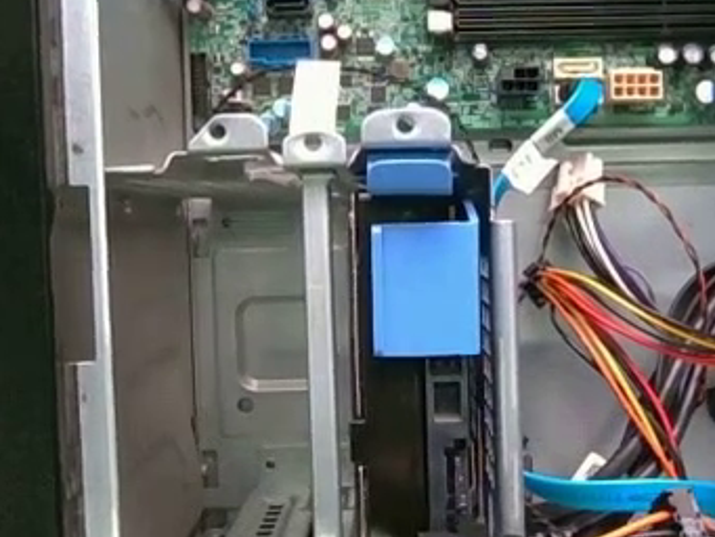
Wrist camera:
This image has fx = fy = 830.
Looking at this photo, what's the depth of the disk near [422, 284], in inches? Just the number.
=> 6.4
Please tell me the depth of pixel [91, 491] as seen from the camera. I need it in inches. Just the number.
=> 6.2
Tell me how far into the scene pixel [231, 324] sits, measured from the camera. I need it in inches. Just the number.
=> 12.7
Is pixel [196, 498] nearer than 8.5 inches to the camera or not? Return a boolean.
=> False
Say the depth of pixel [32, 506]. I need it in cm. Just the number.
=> 15.2
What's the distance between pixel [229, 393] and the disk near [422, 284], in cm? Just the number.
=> 17.7
